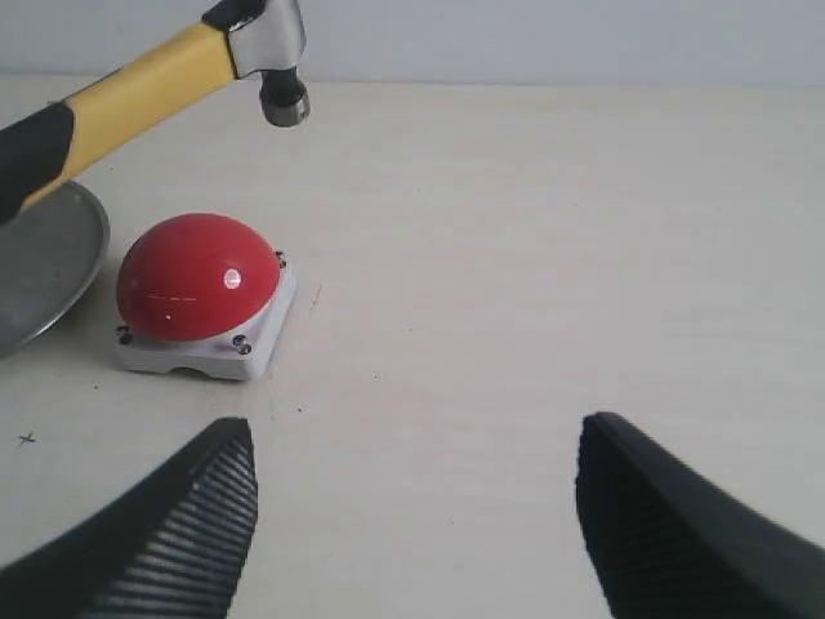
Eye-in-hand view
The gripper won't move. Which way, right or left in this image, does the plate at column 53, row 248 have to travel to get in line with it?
Right
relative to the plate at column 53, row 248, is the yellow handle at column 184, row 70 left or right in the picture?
Right
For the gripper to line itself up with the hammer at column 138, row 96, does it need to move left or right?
Left
